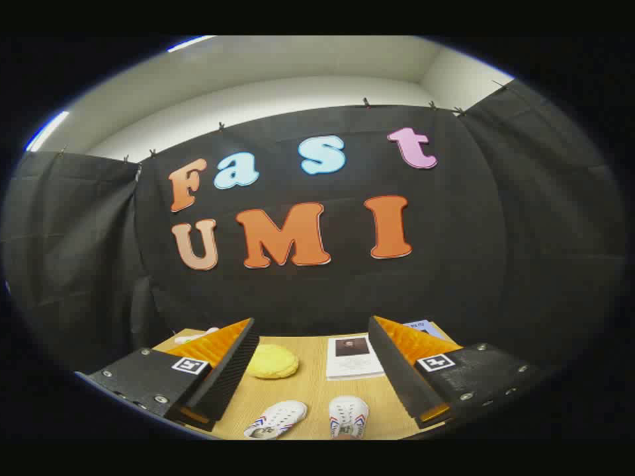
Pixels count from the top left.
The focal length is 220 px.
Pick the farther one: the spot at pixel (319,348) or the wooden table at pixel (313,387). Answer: The spot at pixel (319,348)
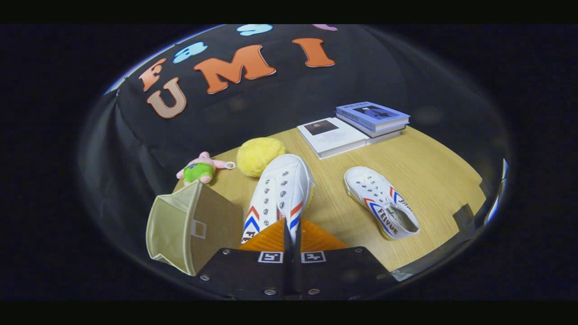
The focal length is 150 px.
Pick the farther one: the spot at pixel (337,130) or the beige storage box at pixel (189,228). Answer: The spot at pixel (337,130)
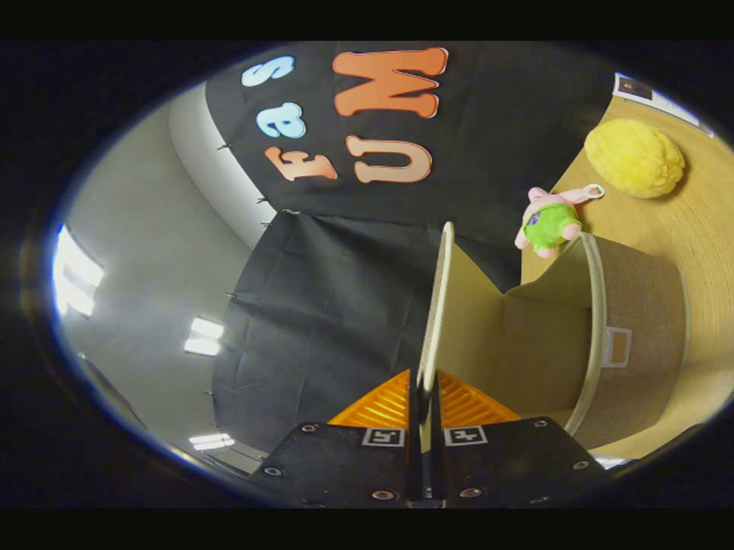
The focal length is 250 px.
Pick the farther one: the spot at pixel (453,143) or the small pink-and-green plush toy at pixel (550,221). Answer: The spot at pixel (453,143)
